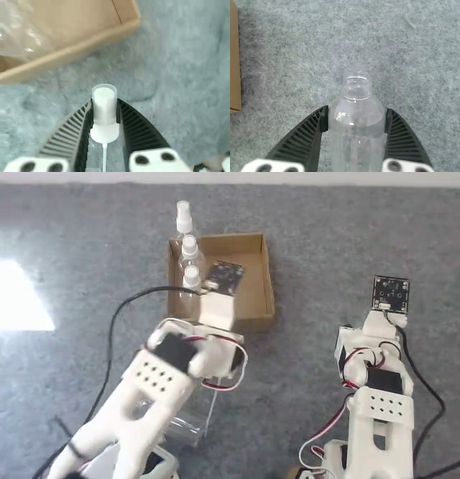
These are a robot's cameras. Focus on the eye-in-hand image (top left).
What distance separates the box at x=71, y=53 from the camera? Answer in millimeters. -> about 164 mm
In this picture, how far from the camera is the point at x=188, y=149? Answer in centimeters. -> about 22.2 cm
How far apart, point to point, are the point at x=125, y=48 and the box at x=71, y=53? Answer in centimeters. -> about 8.1 cm
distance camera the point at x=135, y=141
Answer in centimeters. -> about 9.1 cm
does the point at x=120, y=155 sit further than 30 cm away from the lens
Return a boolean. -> false
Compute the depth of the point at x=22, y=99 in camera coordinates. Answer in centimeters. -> about 20.1 cm
